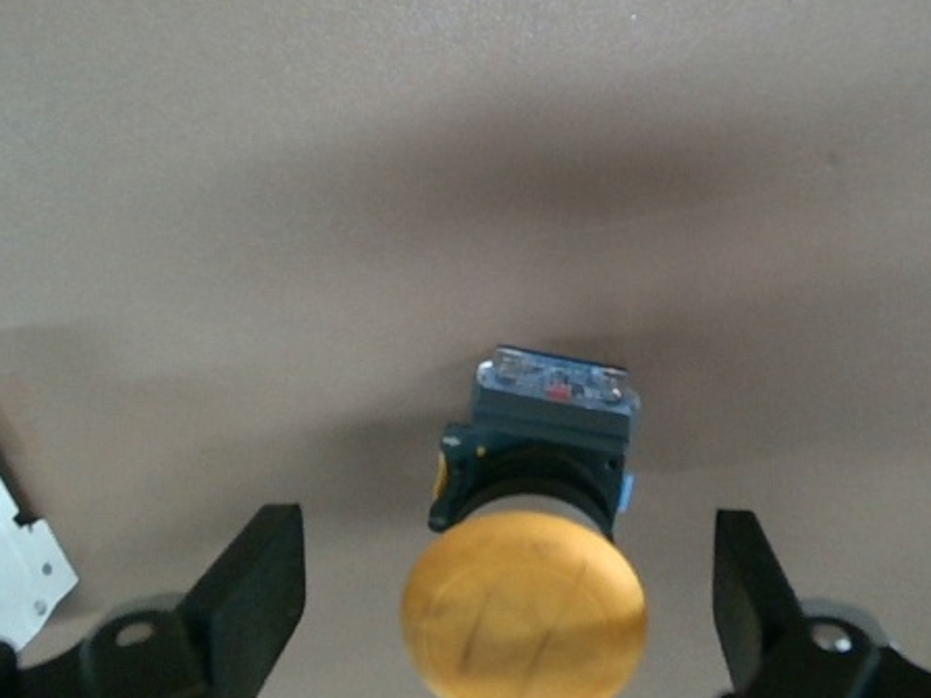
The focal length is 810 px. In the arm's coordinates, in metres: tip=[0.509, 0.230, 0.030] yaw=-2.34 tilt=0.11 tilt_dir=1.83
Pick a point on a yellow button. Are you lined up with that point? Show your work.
Yellow button: at (522, 628)
Where the gripper would land: (515, 538)
Error right in the image: about 0.007 m
Error up in the image: about 0.011 m, after correcting for the viewing angle (in raw pixels, the point is below the landing spot)
Image right, in the arm's axes = (cos(yaw), sin(yaw)) = (cos(-2.34), sin(-2.34)) = (-0.696, -0.718)
Image up, in the arm's axes = (-sin(yaw), cos(yaw)) = (0.718, -0.696)
Move = error right * image right + error up * image up = 0.007 * (-0.696, -0.718) + 0.011 * (0.718, -0.696) = (0.003, -0.013) m
New position = tip + move = (0.509, 0.230) + (0.003, -0.013) = (0.512, 0.217) m
Distance to move = sqrt(0.003^2 + (-0.013)^2) = 0.013 m
Lined up (within 0.02 m)? 0.013 < 0.02, so yes
